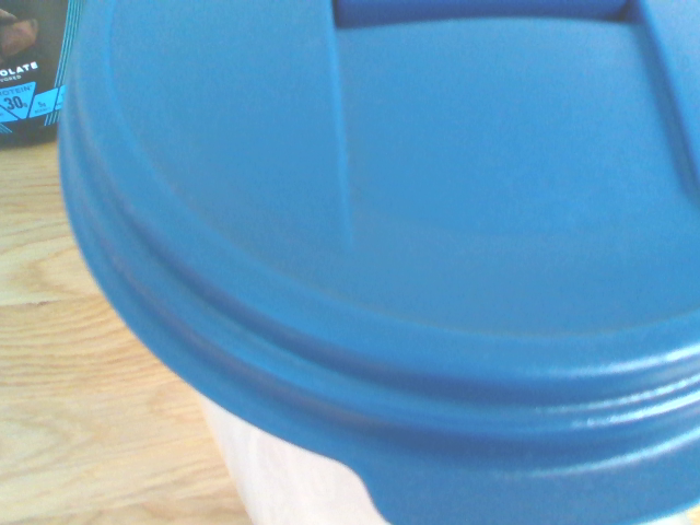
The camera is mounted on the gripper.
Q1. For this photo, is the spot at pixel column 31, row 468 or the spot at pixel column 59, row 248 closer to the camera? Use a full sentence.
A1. Between the spot at pixel column 31, row 468 and the spot at pixel column 59, row 248, the lens is nearest to the spot at pixel column 31, row 468.

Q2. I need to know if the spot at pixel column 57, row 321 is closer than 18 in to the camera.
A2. Yep

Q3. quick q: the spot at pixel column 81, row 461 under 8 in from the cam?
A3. Nope

